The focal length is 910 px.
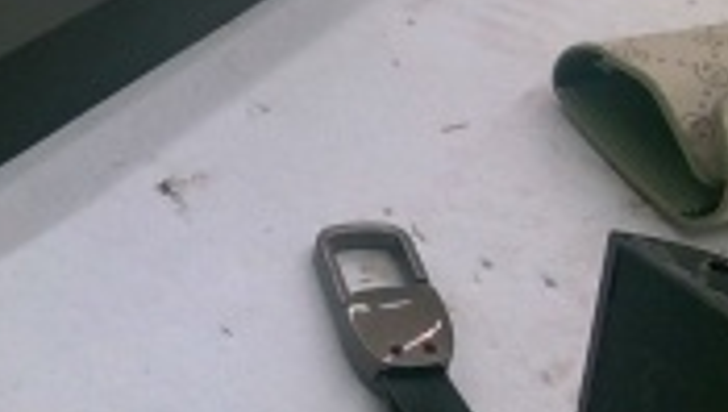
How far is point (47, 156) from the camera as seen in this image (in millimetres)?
211

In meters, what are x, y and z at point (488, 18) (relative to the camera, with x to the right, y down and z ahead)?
(0.037, -0.058, 0.303)

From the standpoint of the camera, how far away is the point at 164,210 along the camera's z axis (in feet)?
0.68

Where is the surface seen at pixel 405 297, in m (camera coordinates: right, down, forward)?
(0.008, 0.019, 0.194)

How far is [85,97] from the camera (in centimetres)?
22.2

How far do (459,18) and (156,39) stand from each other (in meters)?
0.10

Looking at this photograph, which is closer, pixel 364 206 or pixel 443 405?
pixel 443 405

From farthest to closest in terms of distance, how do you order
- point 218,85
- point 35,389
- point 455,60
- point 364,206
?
point 455,60
point 218,85
point 364,206
point 35,389

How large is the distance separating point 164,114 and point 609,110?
4.63 inches

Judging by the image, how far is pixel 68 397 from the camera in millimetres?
162

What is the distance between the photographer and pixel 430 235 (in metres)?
0.22

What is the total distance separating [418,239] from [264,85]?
6.6 centimetres

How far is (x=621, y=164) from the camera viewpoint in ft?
0.82

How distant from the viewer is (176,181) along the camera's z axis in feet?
0.70

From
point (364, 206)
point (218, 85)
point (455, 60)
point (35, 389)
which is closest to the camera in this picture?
point (35, 389)

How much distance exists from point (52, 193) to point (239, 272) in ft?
0.16

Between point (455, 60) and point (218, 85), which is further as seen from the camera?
point (455, 60)

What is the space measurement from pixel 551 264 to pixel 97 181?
0.350 feet

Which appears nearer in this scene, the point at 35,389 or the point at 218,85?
the point at 35,389

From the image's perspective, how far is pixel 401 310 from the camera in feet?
0.63

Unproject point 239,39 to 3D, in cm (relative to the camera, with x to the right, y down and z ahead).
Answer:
(-3.7, -4.8, 26.6)

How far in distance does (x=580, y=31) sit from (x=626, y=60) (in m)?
0.06

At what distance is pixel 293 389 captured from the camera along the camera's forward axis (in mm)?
176
